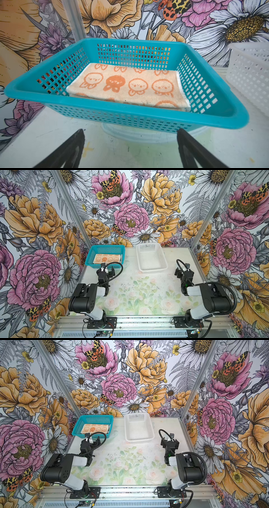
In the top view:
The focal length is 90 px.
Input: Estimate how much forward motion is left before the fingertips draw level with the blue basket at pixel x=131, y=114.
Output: 0.025 metres
